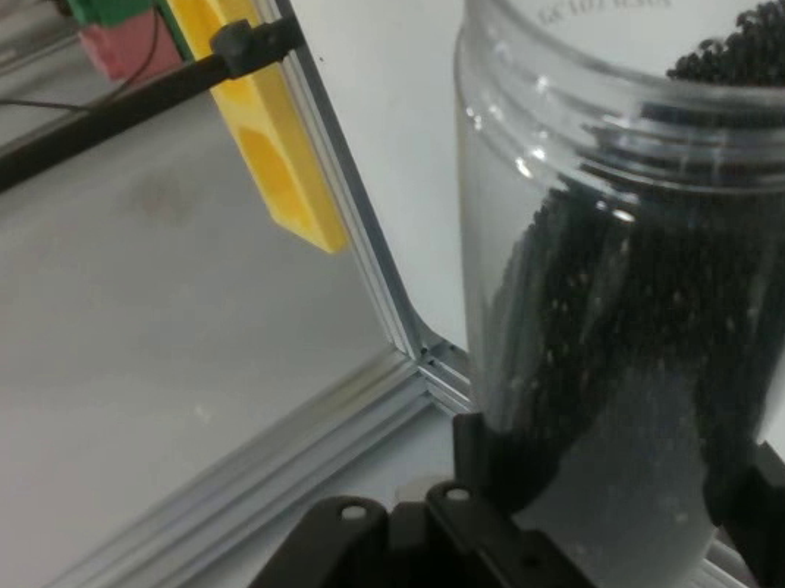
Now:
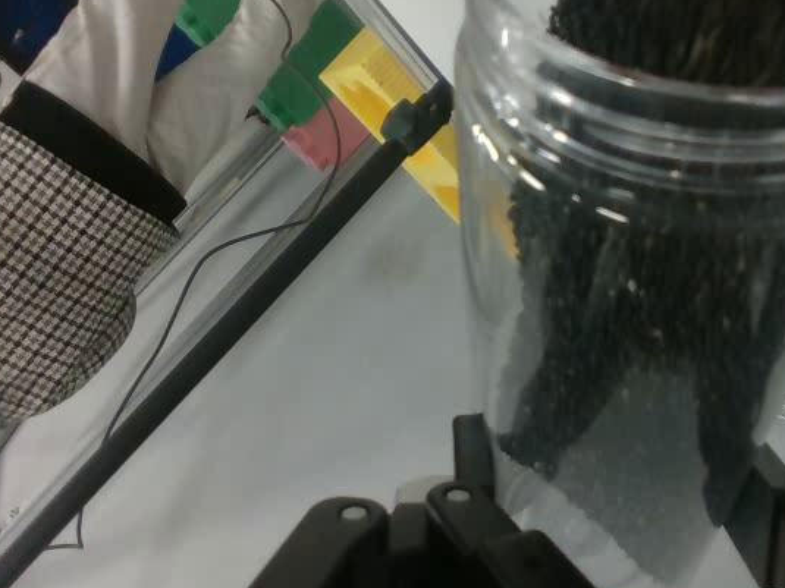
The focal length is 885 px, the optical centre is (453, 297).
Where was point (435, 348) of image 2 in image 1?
[182, 295]
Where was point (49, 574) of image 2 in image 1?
out of view
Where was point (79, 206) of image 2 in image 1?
out of view
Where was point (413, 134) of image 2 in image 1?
[242, 57]
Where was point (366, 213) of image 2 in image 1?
[149, 139]
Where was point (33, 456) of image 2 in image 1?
out of view
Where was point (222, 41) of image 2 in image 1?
out of view
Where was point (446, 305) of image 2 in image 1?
[208, 257]
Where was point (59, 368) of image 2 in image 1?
out of view
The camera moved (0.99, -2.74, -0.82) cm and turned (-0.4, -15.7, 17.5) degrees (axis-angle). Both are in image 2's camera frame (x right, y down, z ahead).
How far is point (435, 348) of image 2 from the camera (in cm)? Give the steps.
In image 1: (182, 295)
Lens distortion: small
Without the rotation = (182, 295) rotated by (0.4, 15.7, -17.5) degrees = (439, 331)
Shift in y = 331 − 348 = -17 px
Pixels from centre = 331 − 297 = 34 px
Depth = (focal length × move down − pixels from centre × move ahead) ÷ shift = (885 × (-2.74) − 34 × (-0.82)) ÷ (-17) = (-2424.9 − (-27.88)) ÷ (-17) = -2397.02 ÷ (-17) = 141.0 cm
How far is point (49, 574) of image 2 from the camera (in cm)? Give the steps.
In image 1: out of view, so can't triangulate
Depth ≈ 174.3 cm
